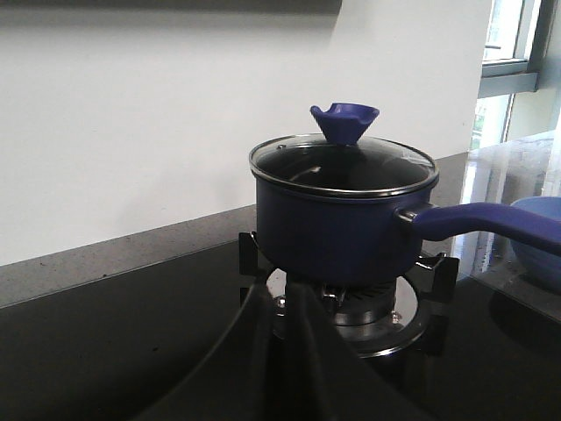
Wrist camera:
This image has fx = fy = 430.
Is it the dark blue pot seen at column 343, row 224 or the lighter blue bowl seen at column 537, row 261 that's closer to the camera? the dark blue pot
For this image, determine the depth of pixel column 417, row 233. 32.5 cm
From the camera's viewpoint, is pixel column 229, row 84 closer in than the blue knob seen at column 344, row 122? no
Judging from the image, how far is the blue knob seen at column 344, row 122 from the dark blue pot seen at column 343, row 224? 8.3 cm
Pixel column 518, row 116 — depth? 166.8 cm
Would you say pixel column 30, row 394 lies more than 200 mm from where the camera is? yes
